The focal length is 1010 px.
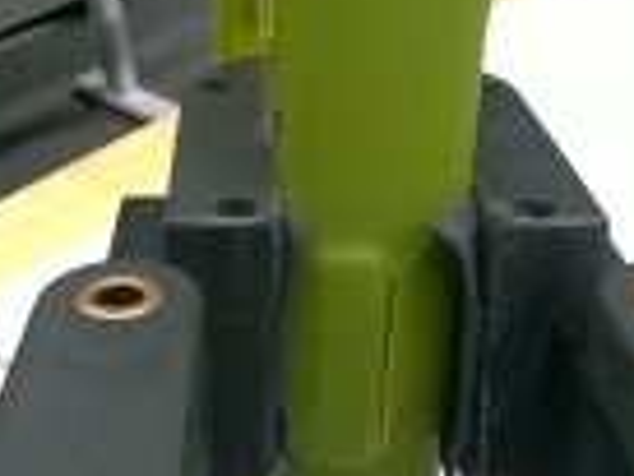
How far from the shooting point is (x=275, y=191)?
8.6 centimetres

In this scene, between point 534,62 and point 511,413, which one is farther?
point 534,62

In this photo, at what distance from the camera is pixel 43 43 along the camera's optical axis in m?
2.377

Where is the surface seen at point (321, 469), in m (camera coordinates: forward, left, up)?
(0.095, 0.000, -0.021)

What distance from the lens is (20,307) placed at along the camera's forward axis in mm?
439

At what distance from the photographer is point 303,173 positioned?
84 mm

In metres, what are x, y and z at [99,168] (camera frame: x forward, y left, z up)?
(0.575, 0.126, 0.040)

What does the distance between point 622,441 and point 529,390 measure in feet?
0.041

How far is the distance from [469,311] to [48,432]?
0.038 metres

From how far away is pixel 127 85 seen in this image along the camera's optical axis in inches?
77.58

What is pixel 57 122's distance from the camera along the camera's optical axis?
2.031 metres

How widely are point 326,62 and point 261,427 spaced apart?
3.2 centimetres

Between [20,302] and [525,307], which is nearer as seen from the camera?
[525,307]

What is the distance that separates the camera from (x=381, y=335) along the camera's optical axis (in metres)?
0.088

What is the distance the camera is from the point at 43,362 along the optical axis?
0.069 m

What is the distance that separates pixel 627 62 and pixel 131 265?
54.6 centimetres

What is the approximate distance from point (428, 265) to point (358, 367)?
0.011m

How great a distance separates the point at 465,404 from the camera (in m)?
0.089

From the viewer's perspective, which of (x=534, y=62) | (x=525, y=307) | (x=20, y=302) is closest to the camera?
(x=525, y=307)

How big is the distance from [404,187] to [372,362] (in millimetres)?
16

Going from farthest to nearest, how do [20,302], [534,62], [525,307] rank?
[534,62]
[20,302]
[525,307]

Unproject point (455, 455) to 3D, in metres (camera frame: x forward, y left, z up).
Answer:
(0.092, -0.012, -0.020)

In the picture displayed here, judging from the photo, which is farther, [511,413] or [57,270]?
[57,270]
